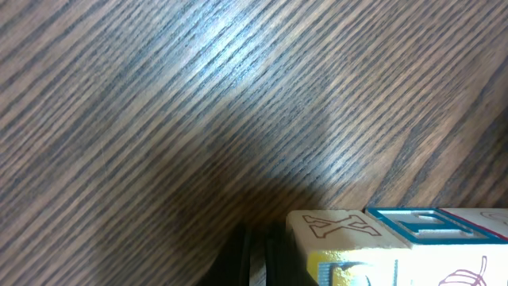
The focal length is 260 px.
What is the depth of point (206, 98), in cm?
9.0
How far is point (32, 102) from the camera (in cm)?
8.7
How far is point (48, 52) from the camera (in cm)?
8.6
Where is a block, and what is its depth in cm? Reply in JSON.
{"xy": [352, 251], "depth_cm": 7.1}
